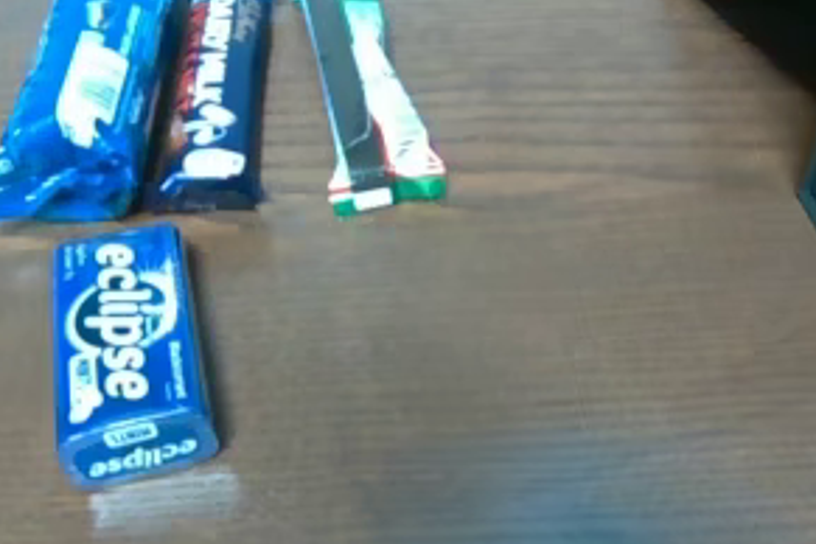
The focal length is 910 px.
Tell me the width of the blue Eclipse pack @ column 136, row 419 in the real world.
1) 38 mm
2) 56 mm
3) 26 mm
1
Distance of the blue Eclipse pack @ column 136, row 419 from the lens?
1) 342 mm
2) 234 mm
2
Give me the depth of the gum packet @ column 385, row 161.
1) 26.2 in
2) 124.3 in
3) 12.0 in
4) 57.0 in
3
